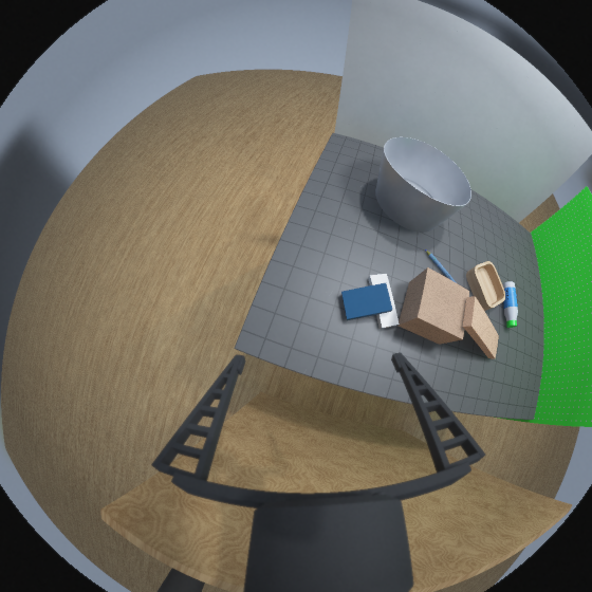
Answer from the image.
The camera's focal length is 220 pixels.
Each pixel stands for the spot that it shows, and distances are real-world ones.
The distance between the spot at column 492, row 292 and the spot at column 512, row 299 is 66 mm.
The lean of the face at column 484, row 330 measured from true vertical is 66°.
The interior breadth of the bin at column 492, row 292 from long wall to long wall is 84 mm.
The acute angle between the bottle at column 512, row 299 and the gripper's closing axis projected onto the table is 79°.
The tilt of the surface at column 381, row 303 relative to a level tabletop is 14°.
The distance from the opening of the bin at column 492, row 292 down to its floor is 28 mm.
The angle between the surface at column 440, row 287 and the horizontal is 0°.
